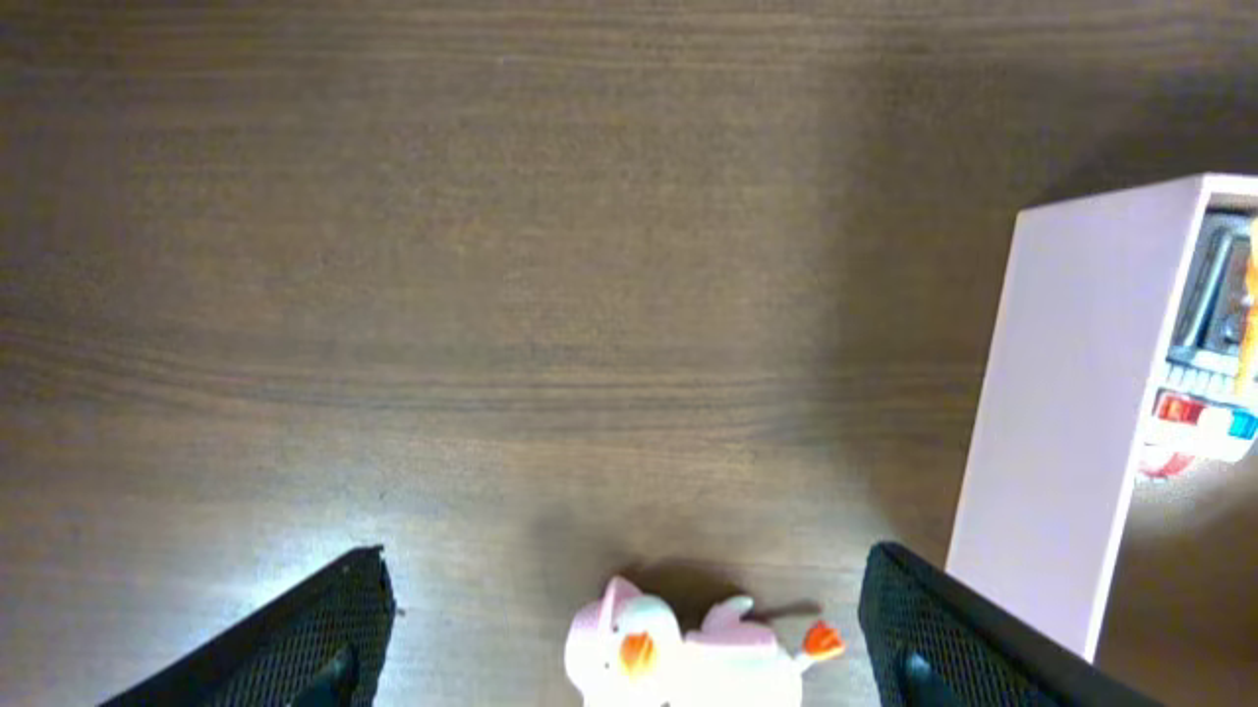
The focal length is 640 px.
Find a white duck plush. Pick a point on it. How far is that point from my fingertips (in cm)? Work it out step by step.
Where the fingertips would meet: at (624, 580), depth ≈ 9.5 cm
White duck plush: at (639, 666), depth ≈ 27.6 cm
Ahead = object depth − fingertip depth = 27.6 − 9.5 = 18.1 cm
Right of the fingertips ≈ 0.5 cm
Down from the fingertips ≈ 10.2 cm
Total distance = √(ahead² + right² + down²) = √(18.1² + 0.5² + 10.2²) = 20.8 cm
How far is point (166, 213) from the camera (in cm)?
32.5
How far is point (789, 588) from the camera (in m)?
0.310
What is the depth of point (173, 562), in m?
0.350
